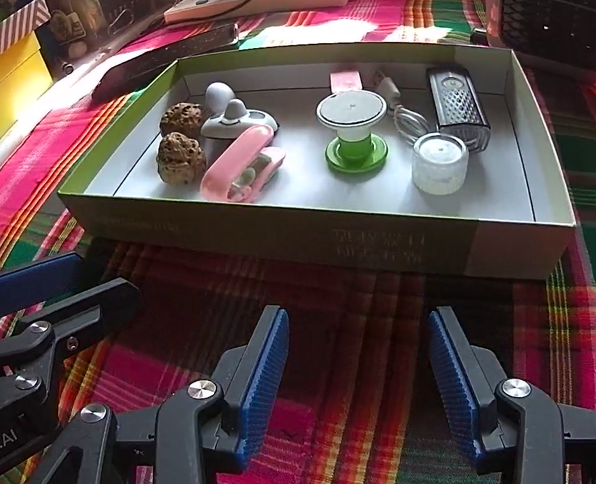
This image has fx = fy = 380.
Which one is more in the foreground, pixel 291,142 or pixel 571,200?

pixel 571,200

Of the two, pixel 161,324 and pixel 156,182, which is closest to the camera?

pixel 161,324

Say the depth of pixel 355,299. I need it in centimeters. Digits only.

14.9

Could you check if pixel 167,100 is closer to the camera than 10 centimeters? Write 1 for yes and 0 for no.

0

